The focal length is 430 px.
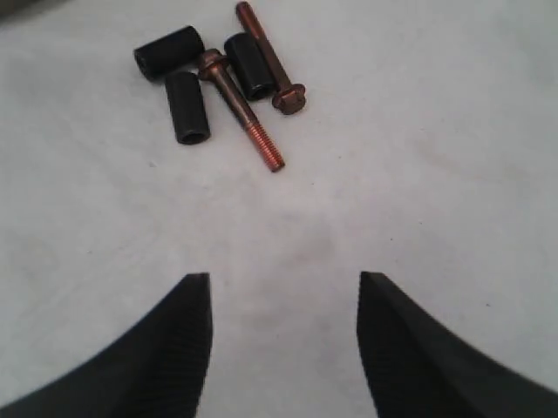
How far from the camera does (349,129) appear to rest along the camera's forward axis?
0.27 m

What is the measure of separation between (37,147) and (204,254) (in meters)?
0.10

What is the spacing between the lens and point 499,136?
0.30 meters

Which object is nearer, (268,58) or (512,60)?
(268,58)

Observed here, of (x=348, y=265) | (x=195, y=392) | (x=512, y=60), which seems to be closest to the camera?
(x=195, y=392)

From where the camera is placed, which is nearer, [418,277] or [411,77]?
[418,277]

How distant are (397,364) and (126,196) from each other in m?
0.17

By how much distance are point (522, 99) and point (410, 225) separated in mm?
139

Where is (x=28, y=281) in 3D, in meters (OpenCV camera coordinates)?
(-0.117, 0.043, 0.203)

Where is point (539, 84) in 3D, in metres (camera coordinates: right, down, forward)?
(0.191, -0.078, 0.319)

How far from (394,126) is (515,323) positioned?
0.14 metres

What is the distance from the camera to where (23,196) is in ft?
0.70

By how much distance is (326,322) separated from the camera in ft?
0.76

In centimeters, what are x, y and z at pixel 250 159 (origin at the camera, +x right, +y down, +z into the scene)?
(-1.7, -1.8, 24.8)

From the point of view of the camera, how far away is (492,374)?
0.07 meters

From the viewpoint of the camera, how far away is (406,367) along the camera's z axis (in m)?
0.08

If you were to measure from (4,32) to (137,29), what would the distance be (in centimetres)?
6.9

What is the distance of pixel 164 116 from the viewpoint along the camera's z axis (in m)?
0.24

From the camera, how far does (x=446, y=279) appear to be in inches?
10.01

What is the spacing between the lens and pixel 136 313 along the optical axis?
0.21m

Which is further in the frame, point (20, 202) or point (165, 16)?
point (165, 16)

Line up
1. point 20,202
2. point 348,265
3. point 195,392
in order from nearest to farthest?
point 195,392 < point 20,202 < point 348,265

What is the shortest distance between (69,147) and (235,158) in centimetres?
8.6
